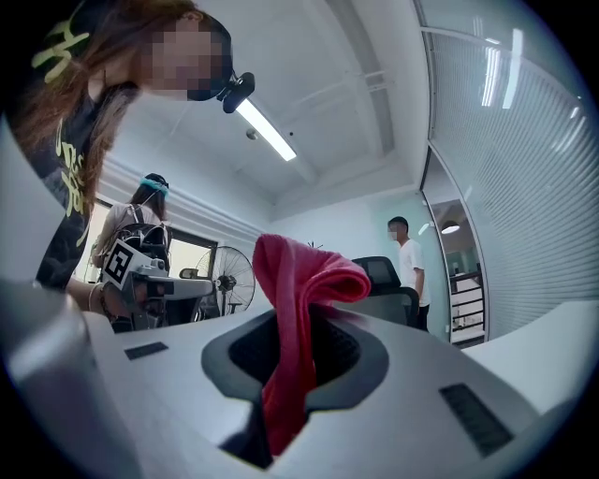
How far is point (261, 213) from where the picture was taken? about 3.2 meters
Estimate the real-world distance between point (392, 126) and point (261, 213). about 3.2 meters
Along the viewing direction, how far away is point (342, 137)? about 2.2 meters
